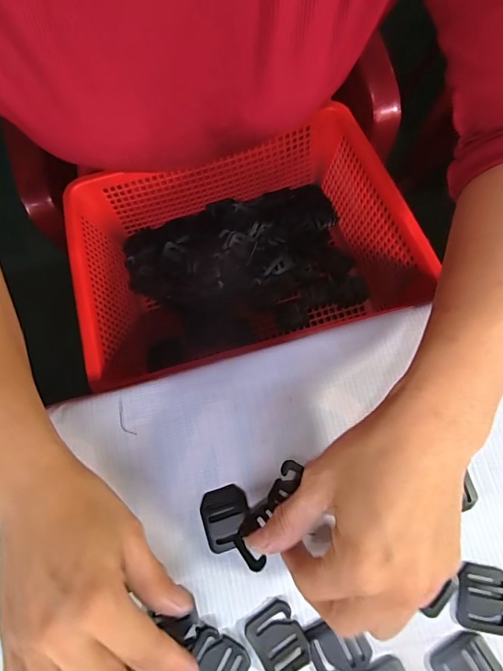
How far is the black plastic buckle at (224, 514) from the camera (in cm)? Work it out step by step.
Endpoints: (224, 486), (223, 553)
Real size ~ 4.3 cm
Size in pixels = sqrt((224 - 223)**2 + (553 - 486)**2) = 67 px
Focal length ~ 390 px
Distance from the camera = focal length * real size / size in pixels = 390 * 4.3 / 67 = 25.0 cm
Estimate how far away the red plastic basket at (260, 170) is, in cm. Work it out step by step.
Endpoints: (73, 295), (406, 203)
Real size ~ 35.3 cm
Size in pixels = sqrt((406 - 73)**2 + (295 - 203)**2) = 345 px
Distance from the camera = focal length * real size / size in pixels = 390 * 35.3 / 345 = 39.9 cm
